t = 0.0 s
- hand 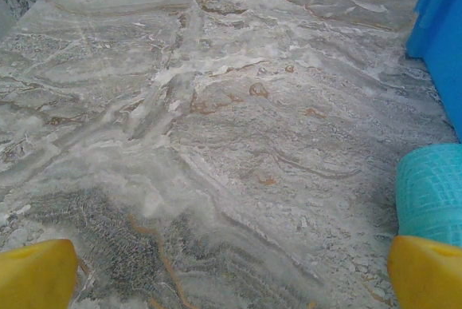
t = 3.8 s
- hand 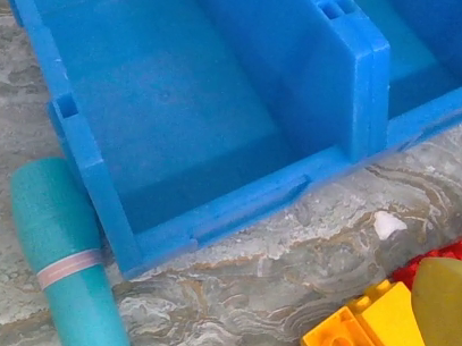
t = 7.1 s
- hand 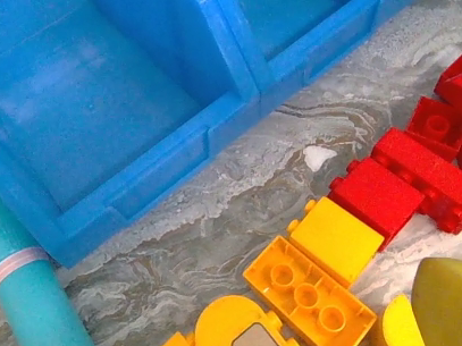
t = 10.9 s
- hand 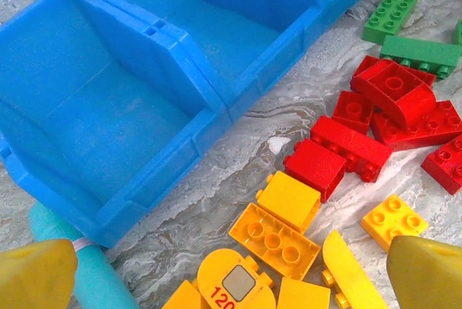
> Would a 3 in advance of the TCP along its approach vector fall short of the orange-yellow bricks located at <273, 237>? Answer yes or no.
yes
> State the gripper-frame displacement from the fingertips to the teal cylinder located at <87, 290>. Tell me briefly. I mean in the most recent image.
Shift 4.2 in to the left, 5.3 in down and 3.7 in forward.
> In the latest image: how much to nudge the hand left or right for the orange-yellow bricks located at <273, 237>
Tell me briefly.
Estimate: 1.4 in to the right.
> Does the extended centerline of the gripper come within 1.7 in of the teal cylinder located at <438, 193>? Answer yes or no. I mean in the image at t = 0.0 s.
no
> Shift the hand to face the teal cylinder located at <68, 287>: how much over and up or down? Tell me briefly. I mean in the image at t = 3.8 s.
About 2.4 in to the left and 4.2 in down.
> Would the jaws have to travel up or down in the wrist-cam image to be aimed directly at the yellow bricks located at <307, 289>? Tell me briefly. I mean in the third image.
Camera frame says down.
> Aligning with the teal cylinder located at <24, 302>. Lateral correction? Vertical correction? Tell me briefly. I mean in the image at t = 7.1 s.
Go 3.5 in to the left and 4.8 in down.
